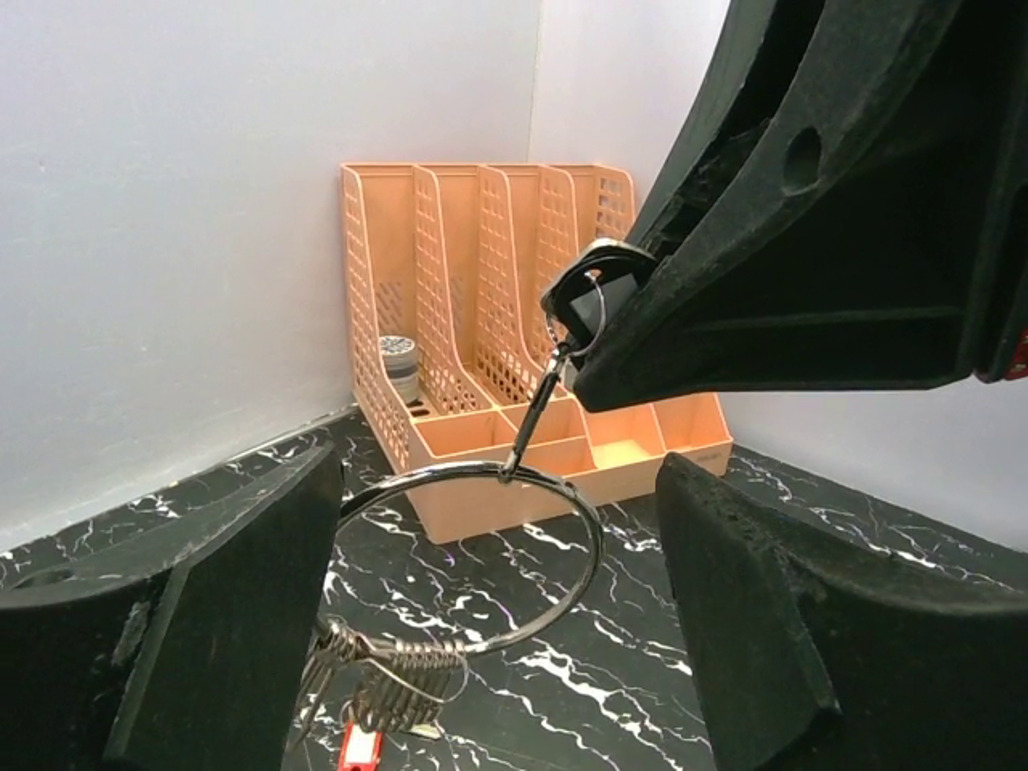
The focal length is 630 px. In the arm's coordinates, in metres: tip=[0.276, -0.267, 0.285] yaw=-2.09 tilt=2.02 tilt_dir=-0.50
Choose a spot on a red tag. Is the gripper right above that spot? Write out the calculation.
Red tag: pixel (360, 749)
Going straight down, the gripper lands: below the picture
Gap right in the picture ≈ -0.067 m
Gap up in the picture ≈ 0.119 m
Picture right, in the arm's axes = (cos(yaw), sin(yaw)) = (cos(-2.09), sin(-2.09)) = (-0.496, -0.868)
Picture up, in the arm's axes = (-sin(yaw), cos(yaw)) = (0.868, -0.496)
Move = gap right * picture right + gap up * picture up = -0.067 * (-0.496, -0.868) + 0.119 * (0.868, -0.496) = (0.137, -0.001) m
Target = tip + move = (0.276, -0.267) + (0.137, -0.001) = (0.413, -0.268) m
Distance to move = sqrt(0.137^2 + (-0.001)^2) = 0.137 m
Lined up (within 0.02 m)? 0.137 >= 0.02, so no
